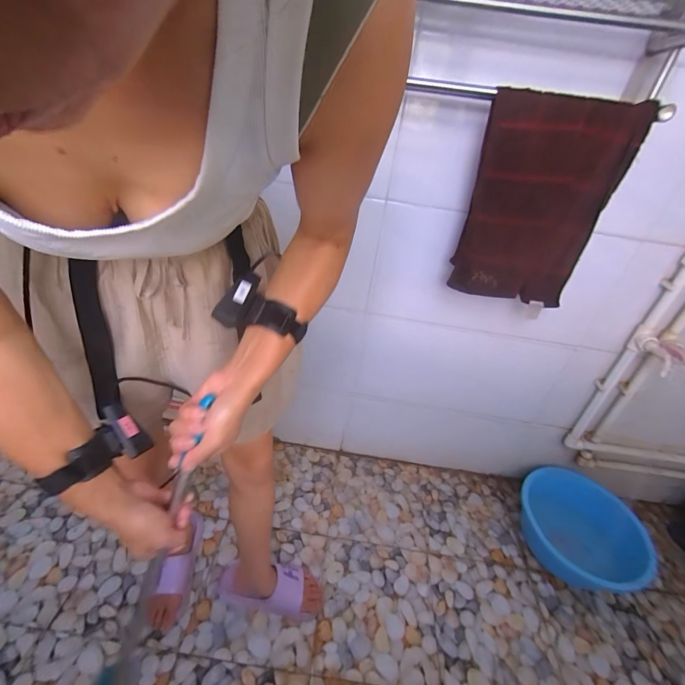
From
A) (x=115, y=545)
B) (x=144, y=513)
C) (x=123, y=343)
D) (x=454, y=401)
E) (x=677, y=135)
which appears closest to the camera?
(x=144, y=513)

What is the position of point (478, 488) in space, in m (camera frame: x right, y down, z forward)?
(0.491, 0.526, 1.218)

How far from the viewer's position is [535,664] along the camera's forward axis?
831 mm

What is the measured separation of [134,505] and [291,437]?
91.0 centimetres

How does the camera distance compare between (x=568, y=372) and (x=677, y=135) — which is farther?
(x=568, y=372)

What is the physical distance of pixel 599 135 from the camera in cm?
56.6

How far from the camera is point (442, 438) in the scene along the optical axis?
1.257 metres

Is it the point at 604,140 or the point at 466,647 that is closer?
the point at 604,140

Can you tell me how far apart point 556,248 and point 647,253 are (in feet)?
0.984

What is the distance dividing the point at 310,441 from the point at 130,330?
943 mm

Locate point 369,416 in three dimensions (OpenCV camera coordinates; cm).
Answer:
(10.4, 28.4, 128.7)

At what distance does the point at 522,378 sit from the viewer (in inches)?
43.05

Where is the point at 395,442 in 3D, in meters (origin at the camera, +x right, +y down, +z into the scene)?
(0.204, 0.381, 1.291)

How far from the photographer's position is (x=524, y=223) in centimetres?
66.7

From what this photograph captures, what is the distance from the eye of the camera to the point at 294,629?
0.832m

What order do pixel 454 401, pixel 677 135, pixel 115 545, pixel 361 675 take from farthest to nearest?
pixel 454 401 → pixel 115 545 → pixel 361 675 → pixel 677 135

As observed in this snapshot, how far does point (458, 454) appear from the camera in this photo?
1248 mm

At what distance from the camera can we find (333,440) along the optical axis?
1.280 m

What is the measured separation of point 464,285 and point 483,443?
2.360 ft

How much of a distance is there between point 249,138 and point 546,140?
60.4 centimetres

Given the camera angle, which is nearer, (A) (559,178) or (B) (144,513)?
(B) (144,513)

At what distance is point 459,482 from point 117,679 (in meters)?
1.061

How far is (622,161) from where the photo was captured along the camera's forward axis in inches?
22.48
